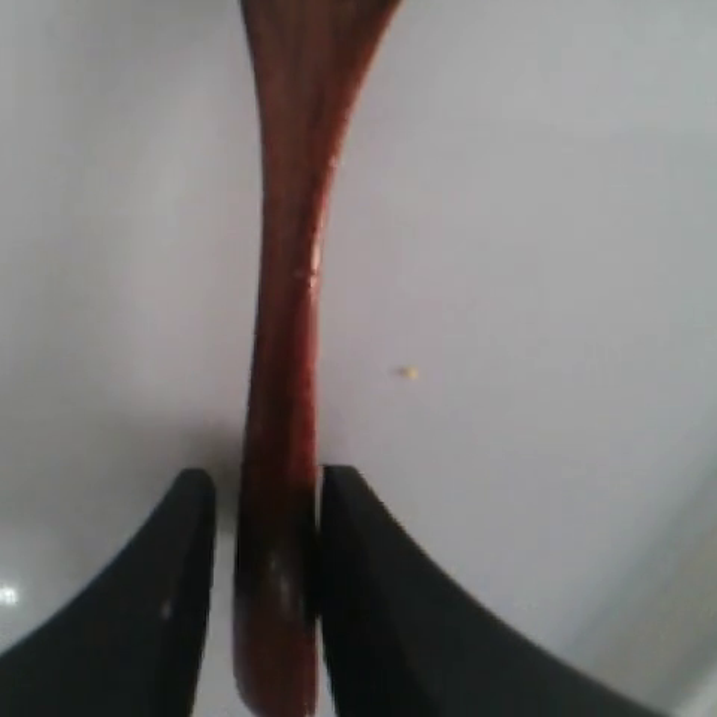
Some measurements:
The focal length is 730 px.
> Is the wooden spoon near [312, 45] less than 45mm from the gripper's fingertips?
No
